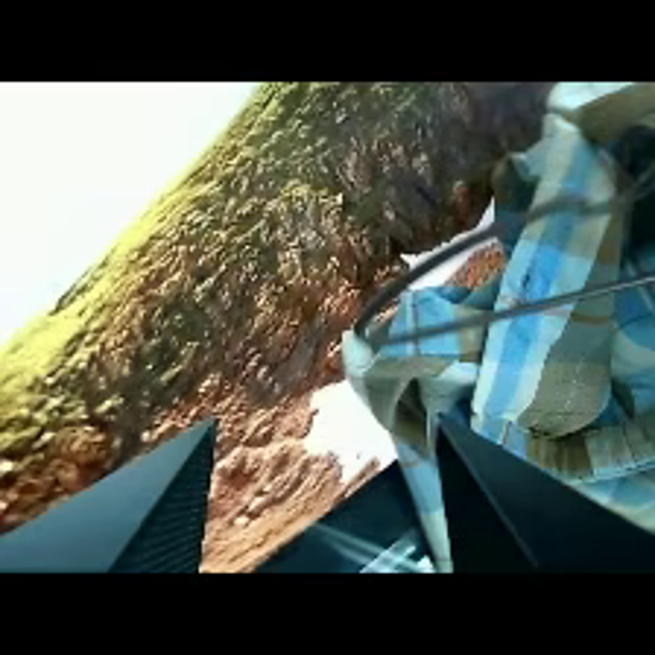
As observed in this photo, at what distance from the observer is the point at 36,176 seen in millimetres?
334

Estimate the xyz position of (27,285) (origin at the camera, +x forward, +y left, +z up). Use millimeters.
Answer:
(328, 130, 25)

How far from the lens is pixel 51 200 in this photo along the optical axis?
33.6cm

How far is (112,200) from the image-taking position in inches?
13.62

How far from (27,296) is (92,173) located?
0.07 metres

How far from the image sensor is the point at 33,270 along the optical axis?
330 mm

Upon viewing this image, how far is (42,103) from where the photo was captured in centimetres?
33.4

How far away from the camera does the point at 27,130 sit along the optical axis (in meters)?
0.33

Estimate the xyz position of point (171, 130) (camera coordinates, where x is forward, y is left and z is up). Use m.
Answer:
(0.360, 0.069, 0.107)

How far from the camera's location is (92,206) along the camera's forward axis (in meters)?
0.34

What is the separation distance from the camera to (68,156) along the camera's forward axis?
1.114 ft

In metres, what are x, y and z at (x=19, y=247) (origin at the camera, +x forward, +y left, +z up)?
(0.329, 0.135, 0.043)

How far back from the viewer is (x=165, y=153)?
358 millimetres
